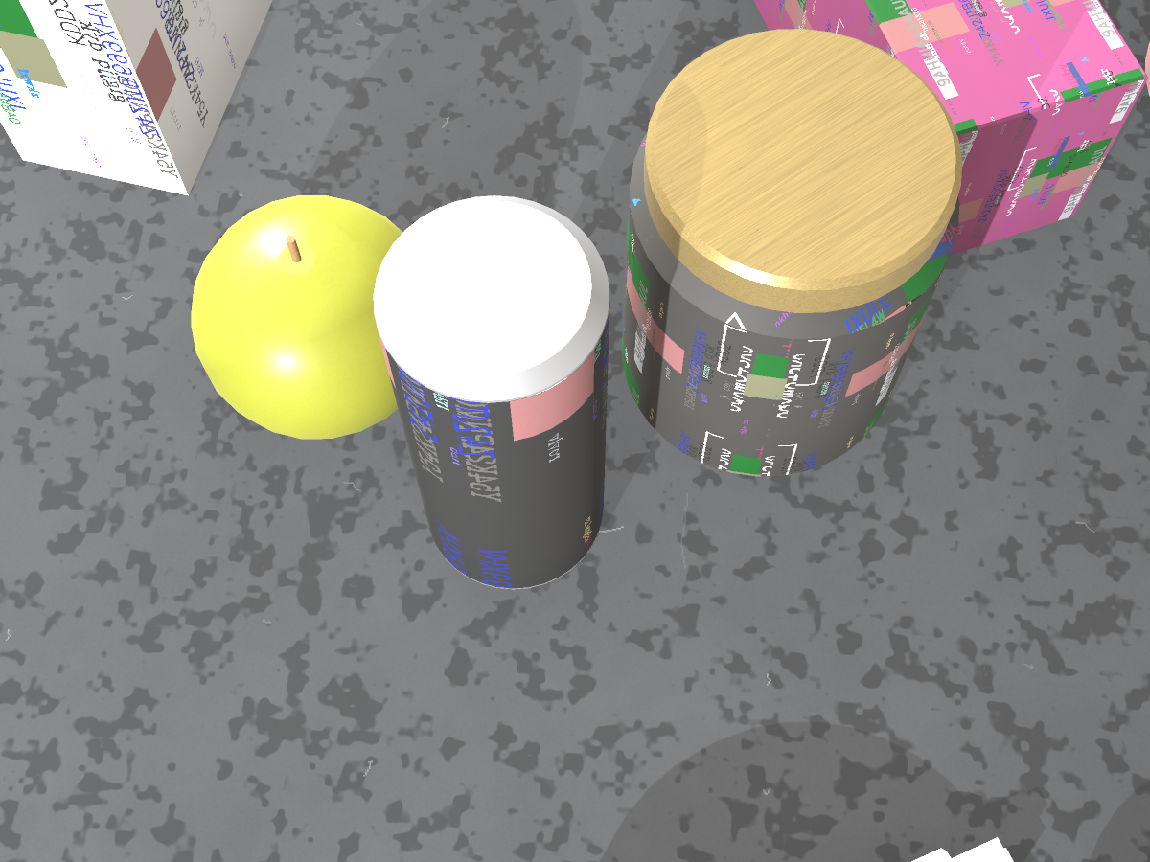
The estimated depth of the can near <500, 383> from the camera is 0.320m.
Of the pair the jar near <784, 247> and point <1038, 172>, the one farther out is point <1038, 172>.
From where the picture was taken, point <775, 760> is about 0.418m away.
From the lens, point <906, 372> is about 0.470m away.
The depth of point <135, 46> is 0.436m.
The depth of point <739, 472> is 0.448m.
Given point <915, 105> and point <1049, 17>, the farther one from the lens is point <1049, 17>.
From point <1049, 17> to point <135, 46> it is 0.268m.
